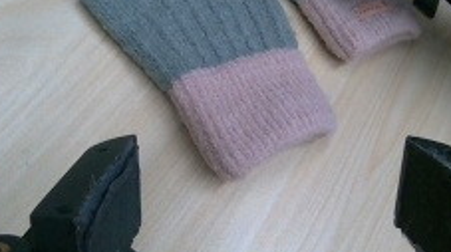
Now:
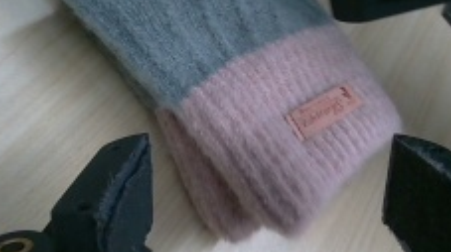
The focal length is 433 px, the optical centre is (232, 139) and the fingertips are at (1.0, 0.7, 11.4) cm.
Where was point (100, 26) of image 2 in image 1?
[122, 42]
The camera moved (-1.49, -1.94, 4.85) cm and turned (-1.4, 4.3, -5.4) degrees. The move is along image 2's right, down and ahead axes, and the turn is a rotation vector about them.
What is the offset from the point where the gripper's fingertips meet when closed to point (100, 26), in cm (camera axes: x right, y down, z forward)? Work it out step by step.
In image 1: (122, 42)
Lens distortion: small
With the camera's turn undone = (122, 42) rotated by (1.4, -4.3, 5.4) degrees = (96, 17)
Disparity in y = 17 - 26 = -9 px, too small to triangulate
Depth ≈ 14.1 cm
Right of the camera = (x - centre x) · depth / focal length = (100 - 232) · 14.1 / 433 = -4.3 cm
Down from the camera = (y - centre y) · depth / focal length = (26 - 139) · 14.1 / 433 = -3.7 cm
From the fingertips = (right, down, depth) - fingertips = (-4.3, -3.7, 14.1) - (1.0, 0.7, 11.4) = (-5.3, -4.4, 2.7) cm
Between the fingers? no
